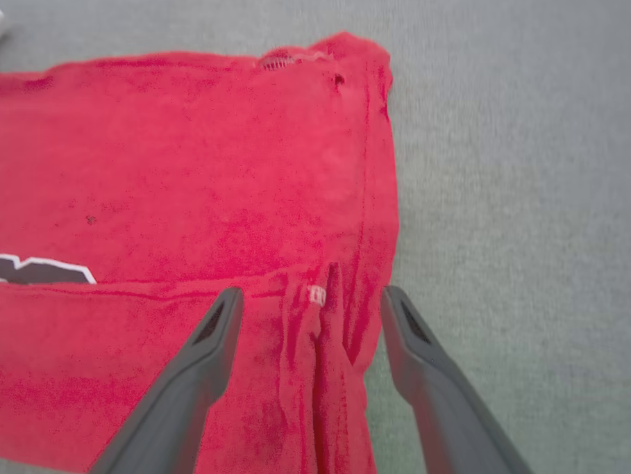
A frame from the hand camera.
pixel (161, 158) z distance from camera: 19 centimetres
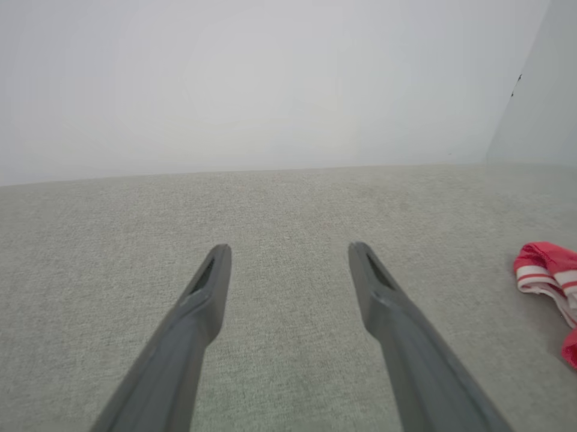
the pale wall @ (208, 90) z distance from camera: 48 centimetres
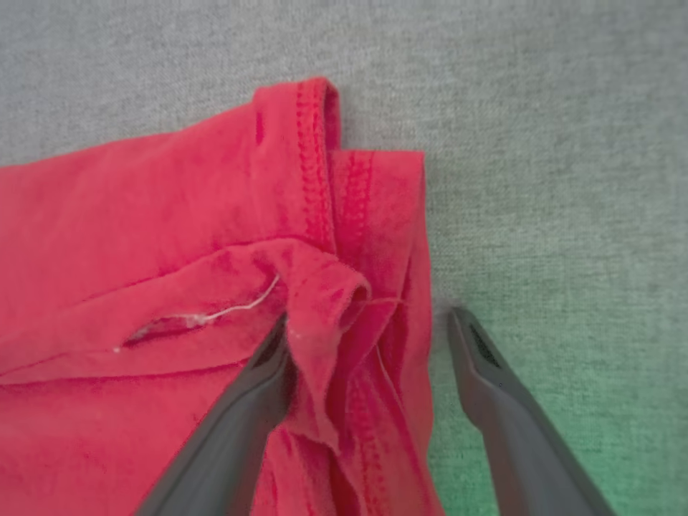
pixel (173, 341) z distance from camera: 10 centimetres
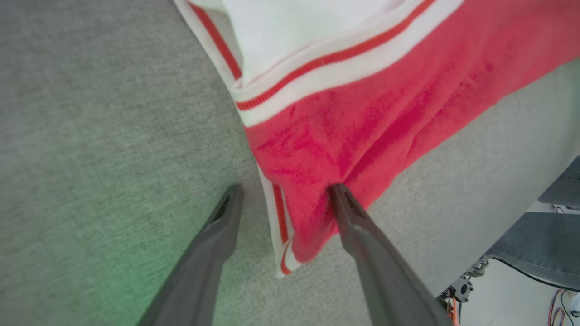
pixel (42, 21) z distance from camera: 8 centimetres
